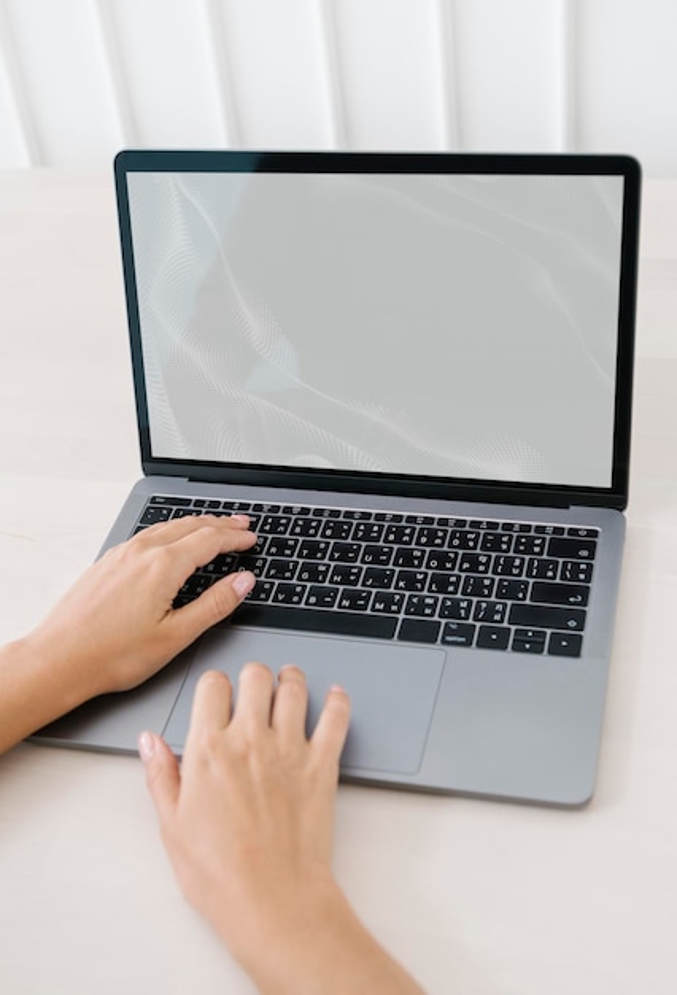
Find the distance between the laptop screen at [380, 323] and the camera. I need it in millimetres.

1118 mm

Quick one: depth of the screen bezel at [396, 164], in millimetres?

1085 mm

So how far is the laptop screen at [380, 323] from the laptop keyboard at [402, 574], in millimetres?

152 mm

